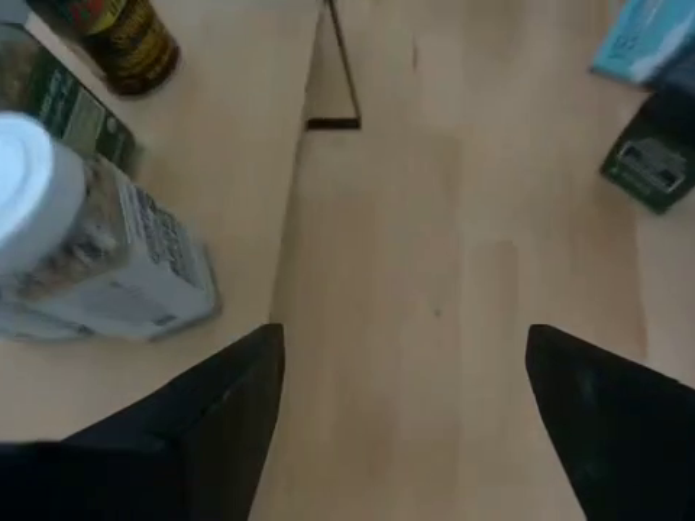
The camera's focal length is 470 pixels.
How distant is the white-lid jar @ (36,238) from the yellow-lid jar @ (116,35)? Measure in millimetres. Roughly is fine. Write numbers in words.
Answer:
one hundred forty-six millimetres
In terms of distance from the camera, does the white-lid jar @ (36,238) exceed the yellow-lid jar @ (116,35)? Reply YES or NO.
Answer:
NO
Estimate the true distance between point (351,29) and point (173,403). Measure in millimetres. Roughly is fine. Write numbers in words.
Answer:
four hundred forty-seven millimetres
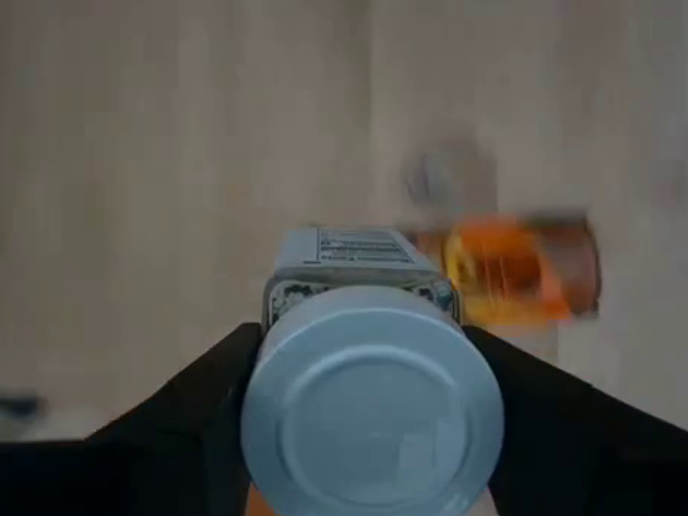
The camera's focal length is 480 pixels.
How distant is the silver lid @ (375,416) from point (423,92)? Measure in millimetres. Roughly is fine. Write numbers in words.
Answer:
two hundred ninety millimetres
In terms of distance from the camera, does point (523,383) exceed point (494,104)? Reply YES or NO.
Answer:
NO
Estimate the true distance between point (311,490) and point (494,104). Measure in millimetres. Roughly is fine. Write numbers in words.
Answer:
three hundred nine millimetres
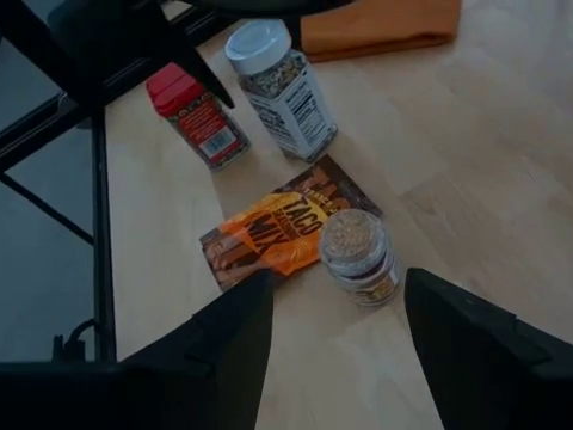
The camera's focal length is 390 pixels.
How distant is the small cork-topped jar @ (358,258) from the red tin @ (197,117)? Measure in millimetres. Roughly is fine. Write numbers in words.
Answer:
one hundred ninety-eight millimetres
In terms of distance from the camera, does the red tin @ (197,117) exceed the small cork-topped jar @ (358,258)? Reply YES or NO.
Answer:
YES
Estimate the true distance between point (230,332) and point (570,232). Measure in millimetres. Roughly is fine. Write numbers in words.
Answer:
two hundred twenty-nine millimetres
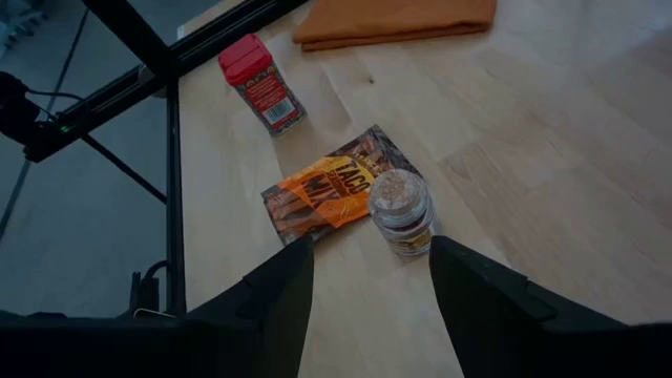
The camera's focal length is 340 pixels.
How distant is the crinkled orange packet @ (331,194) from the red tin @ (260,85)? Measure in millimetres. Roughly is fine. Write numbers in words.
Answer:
one hundred twenty-nine millimetres
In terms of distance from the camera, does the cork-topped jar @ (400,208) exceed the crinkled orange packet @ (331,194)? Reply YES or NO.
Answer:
NO
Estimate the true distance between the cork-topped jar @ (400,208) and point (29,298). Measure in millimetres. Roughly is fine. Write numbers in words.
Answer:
two thousand one hundred forty-three millimetres
